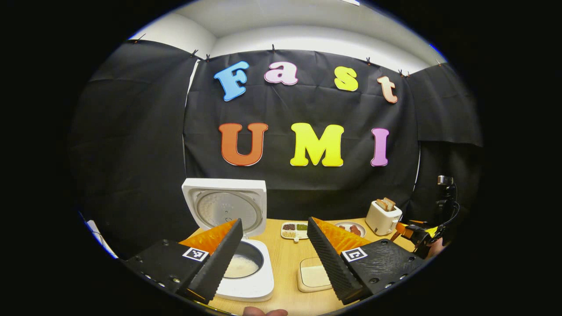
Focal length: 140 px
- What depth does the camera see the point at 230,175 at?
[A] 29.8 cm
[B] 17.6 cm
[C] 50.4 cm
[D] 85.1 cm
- D
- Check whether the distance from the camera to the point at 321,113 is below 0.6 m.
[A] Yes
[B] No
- B
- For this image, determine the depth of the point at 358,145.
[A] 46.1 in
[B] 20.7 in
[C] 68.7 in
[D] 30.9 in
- D
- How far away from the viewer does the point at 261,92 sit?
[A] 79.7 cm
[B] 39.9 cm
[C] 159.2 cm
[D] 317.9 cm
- A
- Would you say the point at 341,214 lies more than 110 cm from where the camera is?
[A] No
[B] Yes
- A
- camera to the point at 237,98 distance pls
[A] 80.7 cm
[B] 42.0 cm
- A
